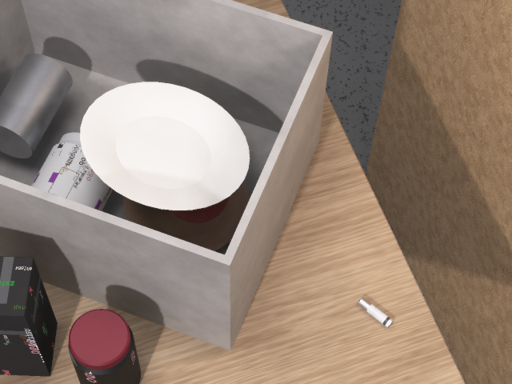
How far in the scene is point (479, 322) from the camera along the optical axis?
1.826 m

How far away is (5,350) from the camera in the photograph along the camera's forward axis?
3.682 feet

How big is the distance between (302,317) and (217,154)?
0.692 feet

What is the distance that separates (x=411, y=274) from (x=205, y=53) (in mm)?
356

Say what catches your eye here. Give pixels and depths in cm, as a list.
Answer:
- mug [31, 103]: 124.8 cm
- jar [103, 349]: 107.7 cm

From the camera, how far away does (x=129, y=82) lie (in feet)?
4.529

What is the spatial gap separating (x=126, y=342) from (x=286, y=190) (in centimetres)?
26.3

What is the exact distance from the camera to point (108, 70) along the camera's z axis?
54.06 inches

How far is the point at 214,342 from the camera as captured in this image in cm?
120.4

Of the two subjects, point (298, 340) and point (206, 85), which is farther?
point (206, 85)

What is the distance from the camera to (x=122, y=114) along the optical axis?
1.195 meters

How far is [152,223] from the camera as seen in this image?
1273mm

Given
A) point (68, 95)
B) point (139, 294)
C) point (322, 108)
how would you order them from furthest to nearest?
point (68, 95) > point (322, 108) > point (139, 294)

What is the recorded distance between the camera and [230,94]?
1316mm

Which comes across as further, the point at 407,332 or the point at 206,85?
the point at 206,85

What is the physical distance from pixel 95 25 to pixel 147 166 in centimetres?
23.4

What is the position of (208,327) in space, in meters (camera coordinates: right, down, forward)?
(-0.052, 0.148, 1.171)

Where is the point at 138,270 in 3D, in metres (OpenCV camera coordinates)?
(-0.121, 0.081, 1.107)
